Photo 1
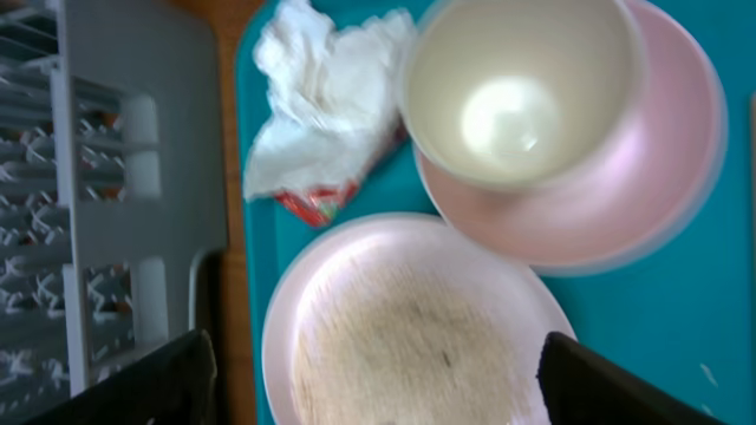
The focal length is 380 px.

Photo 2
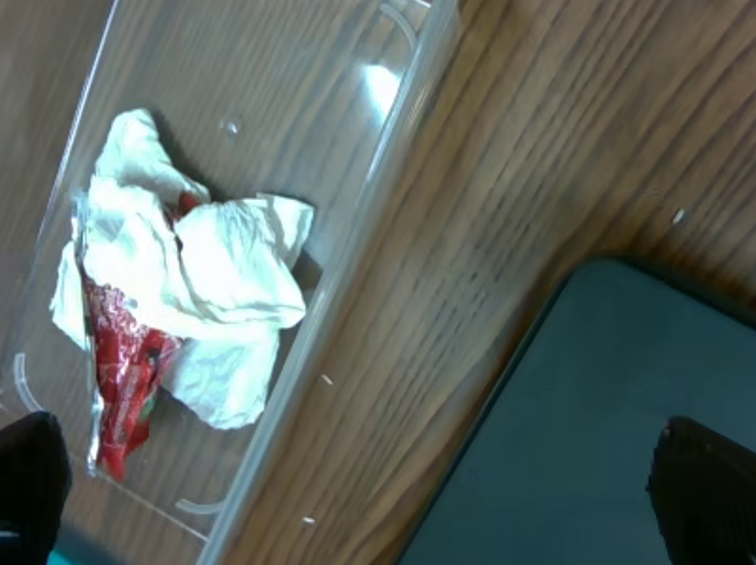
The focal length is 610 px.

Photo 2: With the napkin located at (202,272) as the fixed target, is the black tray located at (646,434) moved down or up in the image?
up
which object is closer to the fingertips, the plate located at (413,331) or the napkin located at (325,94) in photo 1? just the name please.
the plate
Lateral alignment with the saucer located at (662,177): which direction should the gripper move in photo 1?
right
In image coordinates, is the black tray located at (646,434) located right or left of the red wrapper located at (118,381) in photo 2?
right
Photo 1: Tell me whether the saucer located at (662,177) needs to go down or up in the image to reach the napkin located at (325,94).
up
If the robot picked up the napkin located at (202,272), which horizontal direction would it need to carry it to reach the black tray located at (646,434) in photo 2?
right
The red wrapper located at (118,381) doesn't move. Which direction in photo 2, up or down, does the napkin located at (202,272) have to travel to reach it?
down
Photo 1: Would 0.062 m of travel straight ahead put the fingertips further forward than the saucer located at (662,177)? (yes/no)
no
